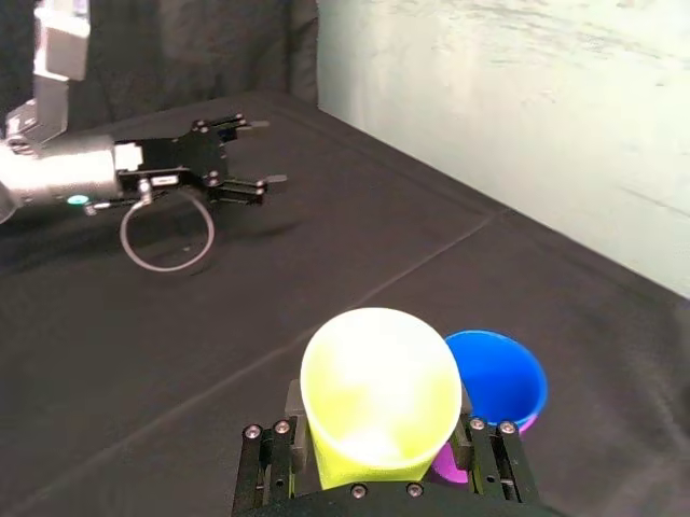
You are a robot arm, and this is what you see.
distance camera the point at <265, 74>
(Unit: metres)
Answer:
0.853 metres
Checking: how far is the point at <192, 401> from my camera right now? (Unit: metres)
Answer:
0.329 metres
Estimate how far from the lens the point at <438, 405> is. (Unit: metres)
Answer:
0.168 metres
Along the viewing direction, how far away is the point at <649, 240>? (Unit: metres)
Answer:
0.668 metres
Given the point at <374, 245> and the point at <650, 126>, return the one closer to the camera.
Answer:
the point at <374, 245>
